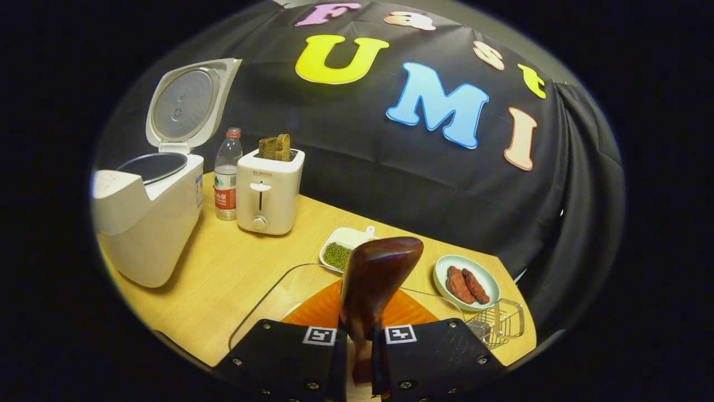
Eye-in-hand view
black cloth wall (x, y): (390, 184)
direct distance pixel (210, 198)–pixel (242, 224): 7.9 in
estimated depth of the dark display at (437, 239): not in this picture
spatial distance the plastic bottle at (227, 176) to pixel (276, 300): 10.6 in
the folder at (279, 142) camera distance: folder not found
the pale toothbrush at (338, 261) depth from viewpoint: not in frame
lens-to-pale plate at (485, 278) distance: 13.6 in
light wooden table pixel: (223, 279)
